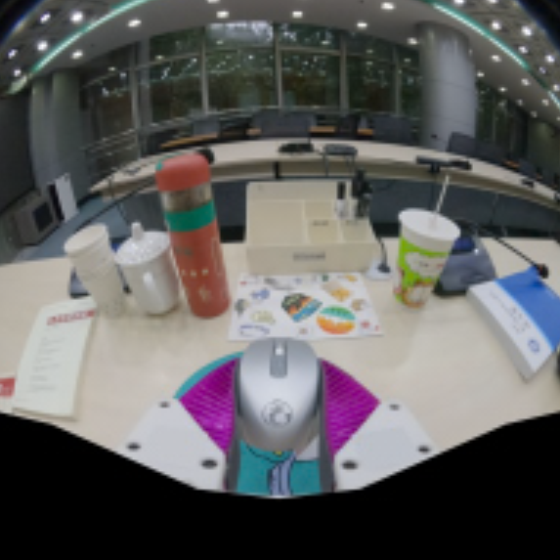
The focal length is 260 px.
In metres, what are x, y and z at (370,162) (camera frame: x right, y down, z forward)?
(0.529, -0.672, 1.309)

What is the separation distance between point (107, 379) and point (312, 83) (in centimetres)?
531.4

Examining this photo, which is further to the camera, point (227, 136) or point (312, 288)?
point (227, 136)

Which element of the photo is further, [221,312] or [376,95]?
[376,95]

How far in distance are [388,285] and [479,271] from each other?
0.199 metres

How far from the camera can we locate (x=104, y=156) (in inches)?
146.42

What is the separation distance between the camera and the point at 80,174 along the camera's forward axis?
336.5 centimetres

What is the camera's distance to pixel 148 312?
375 mm

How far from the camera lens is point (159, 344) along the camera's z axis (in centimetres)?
32.7

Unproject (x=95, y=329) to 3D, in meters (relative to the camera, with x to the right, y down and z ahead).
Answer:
(-0.307, 0.088, 0.340)

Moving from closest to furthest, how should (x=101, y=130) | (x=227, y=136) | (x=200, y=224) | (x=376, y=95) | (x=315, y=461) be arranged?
(x=315, y=461)
(x=200, y=224)
(x=227, y=136)
(x=101, y=130)
(x=376, y=95)

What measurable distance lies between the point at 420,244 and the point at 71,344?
20.97 inches

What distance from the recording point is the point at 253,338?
1.103 ft

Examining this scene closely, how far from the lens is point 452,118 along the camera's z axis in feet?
8.184

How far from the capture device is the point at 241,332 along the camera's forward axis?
13.60 inches

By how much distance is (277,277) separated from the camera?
44.0cm

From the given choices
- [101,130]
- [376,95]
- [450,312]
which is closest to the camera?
[450,312]

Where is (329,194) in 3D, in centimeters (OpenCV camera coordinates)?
(9.9, -16.7, 48.2)

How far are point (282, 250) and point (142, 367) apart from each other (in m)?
0.282

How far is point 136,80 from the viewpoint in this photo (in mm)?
2975

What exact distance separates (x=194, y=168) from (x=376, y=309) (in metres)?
0.314

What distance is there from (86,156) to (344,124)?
4.652 metres
